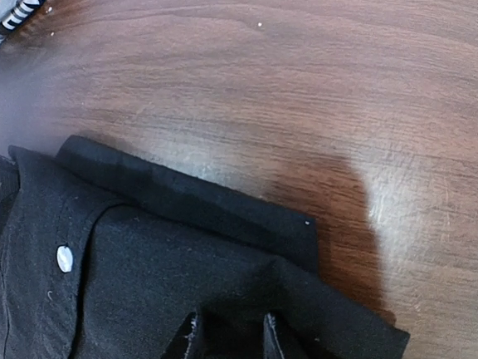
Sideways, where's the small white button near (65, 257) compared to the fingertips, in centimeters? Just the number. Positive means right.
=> -8.9
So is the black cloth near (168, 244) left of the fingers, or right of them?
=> left
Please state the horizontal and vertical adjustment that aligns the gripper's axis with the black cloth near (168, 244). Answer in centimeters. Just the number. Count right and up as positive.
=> -2.5, 2.1
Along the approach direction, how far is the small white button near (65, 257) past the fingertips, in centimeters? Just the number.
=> 3.7
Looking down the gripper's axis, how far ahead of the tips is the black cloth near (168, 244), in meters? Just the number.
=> 0.022
